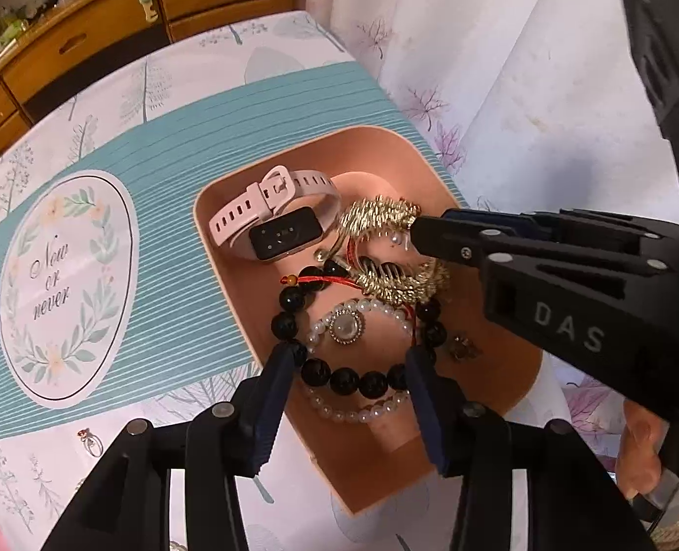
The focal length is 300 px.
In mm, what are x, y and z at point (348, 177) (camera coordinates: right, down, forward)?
(6, -69, 204)

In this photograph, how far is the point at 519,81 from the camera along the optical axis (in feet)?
0.645

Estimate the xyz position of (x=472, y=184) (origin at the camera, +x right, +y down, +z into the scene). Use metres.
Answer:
(0.160, -0.110, 0.330)

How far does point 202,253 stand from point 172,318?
0.151 ft

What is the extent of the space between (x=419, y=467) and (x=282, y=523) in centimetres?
9.7

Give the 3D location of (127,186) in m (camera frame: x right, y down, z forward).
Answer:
(-0.173, -0.071, 0.194)

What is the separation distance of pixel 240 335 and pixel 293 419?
7.0cm

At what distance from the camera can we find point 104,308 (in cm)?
16.5

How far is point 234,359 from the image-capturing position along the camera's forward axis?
0.544 ft

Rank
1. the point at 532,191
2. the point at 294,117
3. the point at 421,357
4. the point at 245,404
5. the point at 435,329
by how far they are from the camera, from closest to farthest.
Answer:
the point at 245,404 < the point at 421,357 < the point at 435,329 < the point at 294,117 < the point at 532,191

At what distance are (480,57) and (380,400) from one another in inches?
15.34

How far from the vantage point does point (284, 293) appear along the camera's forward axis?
16.6 centimetres

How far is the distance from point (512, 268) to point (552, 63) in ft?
0.772

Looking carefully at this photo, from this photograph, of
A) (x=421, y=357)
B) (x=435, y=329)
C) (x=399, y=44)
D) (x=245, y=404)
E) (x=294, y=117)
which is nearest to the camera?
(x=245, y=404)

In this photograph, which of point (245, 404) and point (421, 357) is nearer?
point (245, 404)

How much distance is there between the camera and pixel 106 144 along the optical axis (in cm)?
20.6

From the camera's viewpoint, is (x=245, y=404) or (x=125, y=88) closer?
(x=245, y=404)

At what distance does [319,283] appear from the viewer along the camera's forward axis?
171 millimetres

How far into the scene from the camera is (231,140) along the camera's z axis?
8.36 inches

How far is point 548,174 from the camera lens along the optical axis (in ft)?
0.757

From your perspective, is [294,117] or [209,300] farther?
[294,117]

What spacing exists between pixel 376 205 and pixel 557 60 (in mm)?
205

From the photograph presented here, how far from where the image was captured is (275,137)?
0.707 ft
